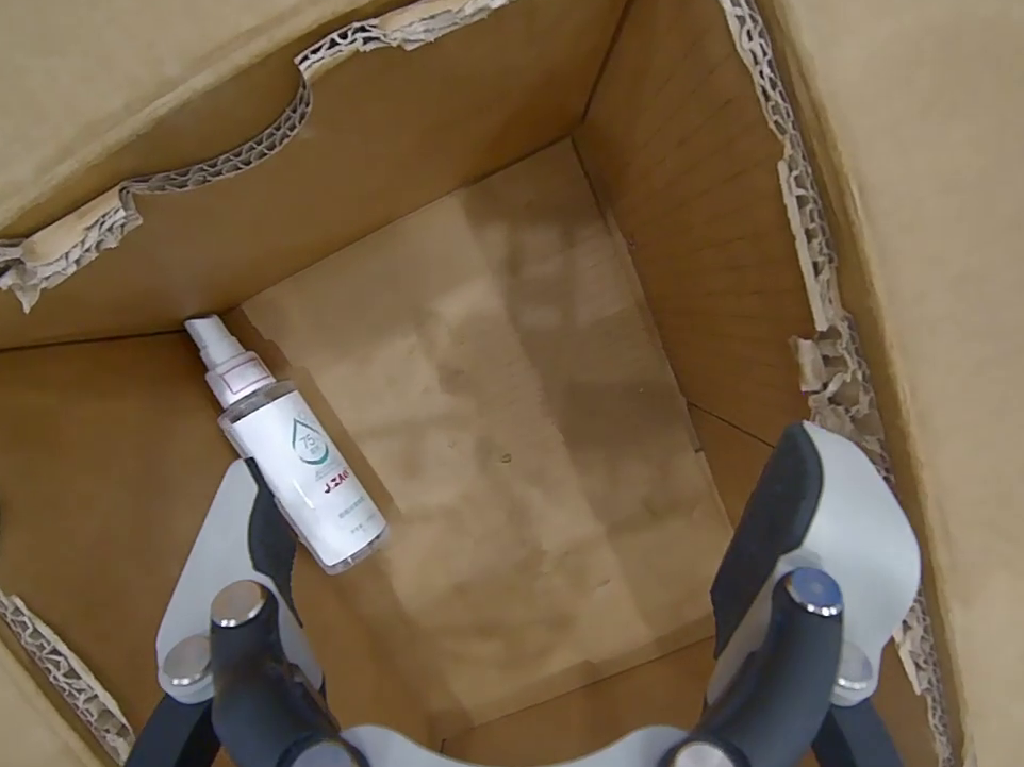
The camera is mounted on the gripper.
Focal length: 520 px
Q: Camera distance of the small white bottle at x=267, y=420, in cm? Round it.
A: I'd say 23cm.
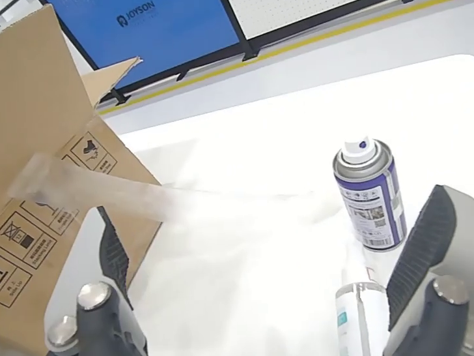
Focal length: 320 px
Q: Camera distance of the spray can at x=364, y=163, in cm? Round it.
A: I'd say 21cm.
